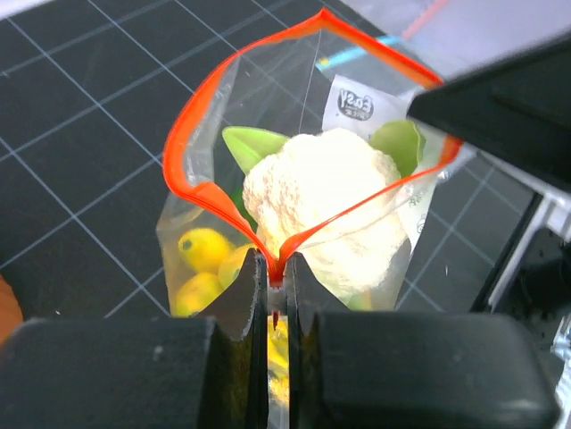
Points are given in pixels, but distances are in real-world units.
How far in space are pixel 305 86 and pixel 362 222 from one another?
0.10 meters

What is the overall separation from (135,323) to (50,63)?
544mm

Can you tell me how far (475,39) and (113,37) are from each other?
55.8cm

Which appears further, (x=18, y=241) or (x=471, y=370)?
(x=18, y=241)

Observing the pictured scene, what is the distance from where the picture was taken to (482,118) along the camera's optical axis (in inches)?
6.89

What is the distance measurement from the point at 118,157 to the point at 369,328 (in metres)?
0.43

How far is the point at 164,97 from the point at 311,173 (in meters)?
0.33

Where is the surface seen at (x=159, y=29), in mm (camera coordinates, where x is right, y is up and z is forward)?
(-185, 271, 506)

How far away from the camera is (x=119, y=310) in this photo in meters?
0.34

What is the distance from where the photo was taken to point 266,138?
0.790ft

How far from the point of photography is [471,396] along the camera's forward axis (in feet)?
0.10

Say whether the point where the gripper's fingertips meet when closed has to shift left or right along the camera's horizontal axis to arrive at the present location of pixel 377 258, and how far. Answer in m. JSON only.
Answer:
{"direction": "right", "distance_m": 0.056}

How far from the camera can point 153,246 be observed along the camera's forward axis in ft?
1.23

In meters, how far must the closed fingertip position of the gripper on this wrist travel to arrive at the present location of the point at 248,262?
0.02

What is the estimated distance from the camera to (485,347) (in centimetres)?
3.3

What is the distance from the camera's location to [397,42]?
23.61 inches

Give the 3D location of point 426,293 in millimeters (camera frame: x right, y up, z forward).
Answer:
(166, -91, 412)

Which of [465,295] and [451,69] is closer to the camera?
[465,295]

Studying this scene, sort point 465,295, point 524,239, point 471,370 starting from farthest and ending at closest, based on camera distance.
point 524,239 > point 465,295 > point 471,370

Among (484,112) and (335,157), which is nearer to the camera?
(484,112)

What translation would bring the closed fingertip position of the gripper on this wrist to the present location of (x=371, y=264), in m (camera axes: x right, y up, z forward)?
(0.053, -0.009, 0.053)

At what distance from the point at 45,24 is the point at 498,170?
67.3 centimetres

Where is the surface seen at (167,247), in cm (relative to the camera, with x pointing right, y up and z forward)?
(-12.3, -3.2, 36.0)

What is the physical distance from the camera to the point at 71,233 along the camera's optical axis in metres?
0.36

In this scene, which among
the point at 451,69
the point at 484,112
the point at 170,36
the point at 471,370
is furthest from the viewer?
the point at 451,69

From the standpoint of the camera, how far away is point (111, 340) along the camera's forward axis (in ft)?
0.11

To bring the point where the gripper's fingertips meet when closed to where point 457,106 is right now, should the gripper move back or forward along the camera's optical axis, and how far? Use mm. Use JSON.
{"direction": "forward", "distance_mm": 34}
